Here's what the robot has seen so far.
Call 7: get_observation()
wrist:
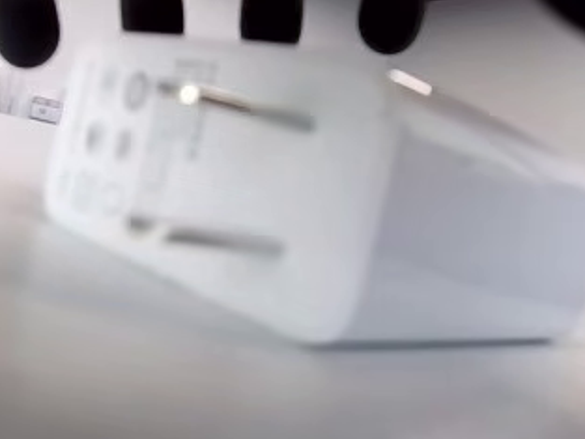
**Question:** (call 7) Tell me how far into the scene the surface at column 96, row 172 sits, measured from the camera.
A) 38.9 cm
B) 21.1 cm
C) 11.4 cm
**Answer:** C) 11.4 cm

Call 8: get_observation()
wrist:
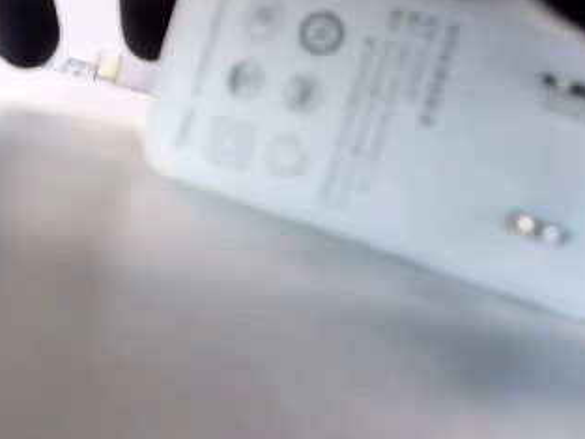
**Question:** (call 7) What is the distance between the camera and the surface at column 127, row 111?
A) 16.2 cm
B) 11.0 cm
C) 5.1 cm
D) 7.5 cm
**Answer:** B) 11.0 cm

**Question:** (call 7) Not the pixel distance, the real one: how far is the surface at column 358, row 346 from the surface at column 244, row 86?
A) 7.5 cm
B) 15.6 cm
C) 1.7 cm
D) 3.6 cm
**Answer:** D) 3.6 cm

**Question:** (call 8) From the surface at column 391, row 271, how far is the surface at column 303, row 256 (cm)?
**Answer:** 1.0 cm.

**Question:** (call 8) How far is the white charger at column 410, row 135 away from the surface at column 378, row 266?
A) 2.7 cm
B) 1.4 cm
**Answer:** B) 1.4 cm

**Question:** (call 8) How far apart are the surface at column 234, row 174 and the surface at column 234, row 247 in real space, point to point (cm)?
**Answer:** 1.9 cm.

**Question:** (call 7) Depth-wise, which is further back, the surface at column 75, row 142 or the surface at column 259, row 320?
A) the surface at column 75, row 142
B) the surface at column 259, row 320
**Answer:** A) the surface at column 75, row 142

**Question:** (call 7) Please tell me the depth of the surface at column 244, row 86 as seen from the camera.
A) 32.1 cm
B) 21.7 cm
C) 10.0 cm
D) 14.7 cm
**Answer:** C) 10.0 cm

